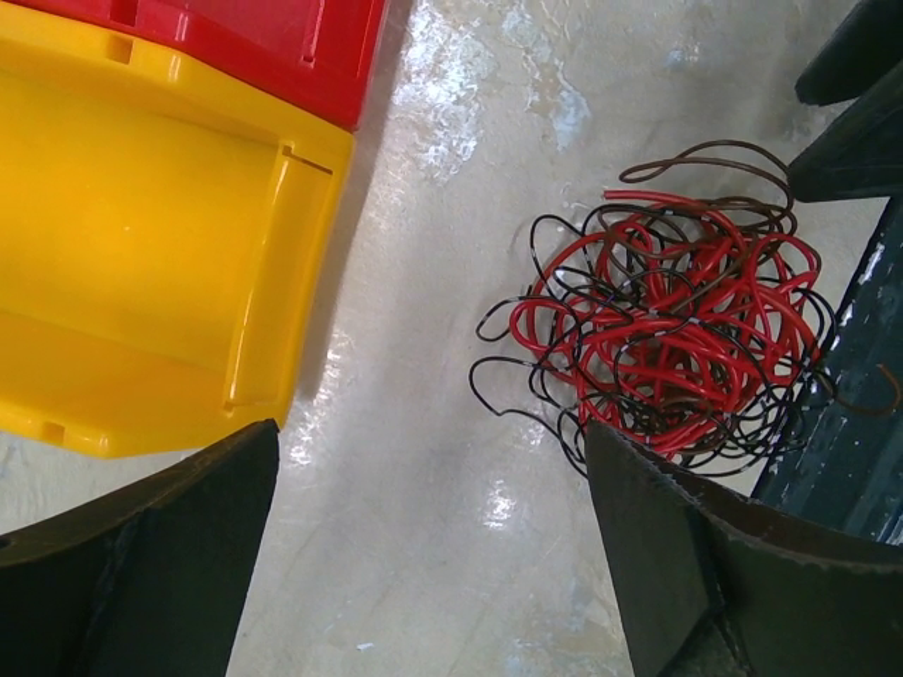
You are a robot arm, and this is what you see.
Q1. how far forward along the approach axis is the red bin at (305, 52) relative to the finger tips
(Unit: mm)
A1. 108 millimeters

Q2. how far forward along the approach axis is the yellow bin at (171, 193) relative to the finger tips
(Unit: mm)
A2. 118 millimeters

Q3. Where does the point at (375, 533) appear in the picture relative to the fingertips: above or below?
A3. Below

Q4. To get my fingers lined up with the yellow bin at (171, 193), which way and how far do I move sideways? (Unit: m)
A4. 0.111 meters left

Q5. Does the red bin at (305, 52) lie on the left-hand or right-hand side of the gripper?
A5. Left

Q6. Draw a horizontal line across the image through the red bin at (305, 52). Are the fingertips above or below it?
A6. Below

